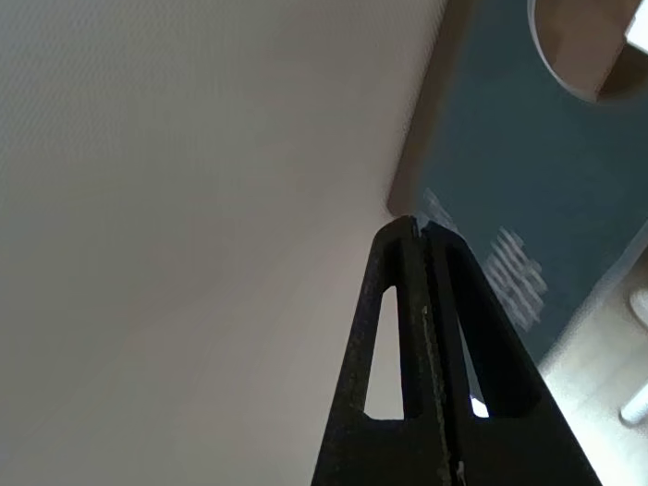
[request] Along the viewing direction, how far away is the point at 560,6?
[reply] 0.201 m.
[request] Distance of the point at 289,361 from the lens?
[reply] 0.336 m.
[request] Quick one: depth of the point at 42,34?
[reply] 0.164 m.
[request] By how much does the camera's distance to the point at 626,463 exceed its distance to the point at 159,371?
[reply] 0.868 m.
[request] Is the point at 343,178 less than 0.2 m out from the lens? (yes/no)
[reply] No.
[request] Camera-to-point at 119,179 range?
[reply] 0.206 m.
